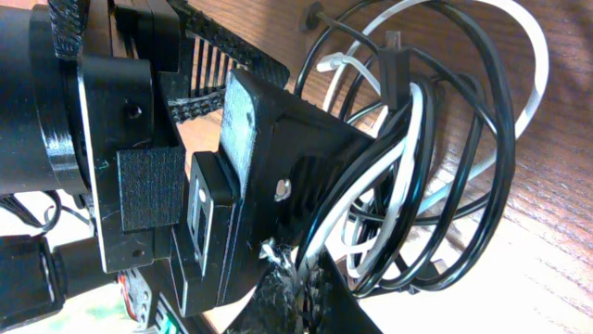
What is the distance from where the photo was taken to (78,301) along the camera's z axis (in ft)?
1.141

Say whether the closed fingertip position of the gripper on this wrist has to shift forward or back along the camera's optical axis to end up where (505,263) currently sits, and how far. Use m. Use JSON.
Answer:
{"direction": "forward", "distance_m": 0.035}

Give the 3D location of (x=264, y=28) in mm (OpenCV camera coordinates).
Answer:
(-20, -94, 206)

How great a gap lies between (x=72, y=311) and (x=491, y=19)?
46.8cm

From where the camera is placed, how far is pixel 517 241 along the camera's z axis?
12.6cm

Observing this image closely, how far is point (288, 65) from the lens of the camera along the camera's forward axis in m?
0.195

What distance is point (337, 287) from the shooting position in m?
0.070

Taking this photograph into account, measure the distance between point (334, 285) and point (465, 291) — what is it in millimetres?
105

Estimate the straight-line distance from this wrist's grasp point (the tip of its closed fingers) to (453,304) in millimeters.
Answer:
98

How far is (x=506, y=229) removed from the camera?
0.420ft

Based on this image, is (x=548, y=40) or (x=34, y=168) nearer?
(x=34, y=168)

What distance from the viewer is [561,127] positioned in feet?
0.372

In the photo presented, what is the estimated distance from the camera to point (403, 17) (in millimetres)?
146

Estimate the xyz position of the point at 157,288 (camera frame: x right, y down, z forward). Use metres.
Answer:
(-0.144, 0.130, 0.317)

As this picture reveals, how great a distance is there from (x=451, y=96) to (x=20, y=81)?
156 millimetres

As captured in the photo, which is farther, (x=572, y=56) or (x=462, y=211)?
(x=462, y=211)

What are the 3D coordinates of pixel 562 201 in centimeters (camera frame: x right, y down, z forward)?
(10.4, 1.4, 11.5)

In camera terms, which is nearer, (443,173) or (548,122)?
(548,122)

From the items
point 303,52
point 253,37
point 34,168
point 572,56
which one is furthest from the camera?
point 253,37

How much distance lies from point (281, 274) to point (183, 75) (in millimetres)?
116

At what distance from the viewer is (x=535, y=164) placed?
12.0 centimetres

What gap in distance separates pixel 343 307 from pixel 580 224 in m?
0.111

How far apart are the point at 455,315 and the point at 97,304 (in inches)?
15.48

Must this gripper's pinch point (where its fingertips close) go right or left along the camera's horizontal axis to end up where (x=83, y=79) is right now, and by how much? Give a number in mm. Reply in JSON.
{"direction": "left", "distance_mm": 49}

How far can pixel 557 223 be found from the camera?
11.7 cm

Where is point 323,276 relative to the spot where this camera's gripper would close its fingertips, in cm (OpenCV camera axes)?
(0.8, -0.7, -1.8)

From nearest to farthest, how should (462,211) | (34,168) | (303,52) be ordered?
1. (34,168)
2. (462,211)
3. (303,52)
